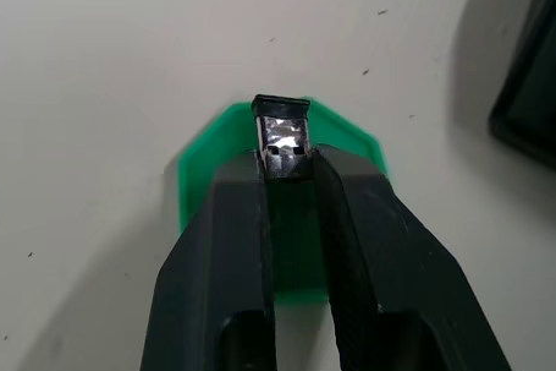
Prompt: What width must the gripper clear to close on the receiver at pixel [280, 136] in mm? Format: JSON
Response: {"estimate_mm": 11}

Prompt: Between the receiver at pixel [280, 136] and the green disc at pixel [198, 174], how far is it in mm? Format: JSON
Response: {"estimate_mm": 21}

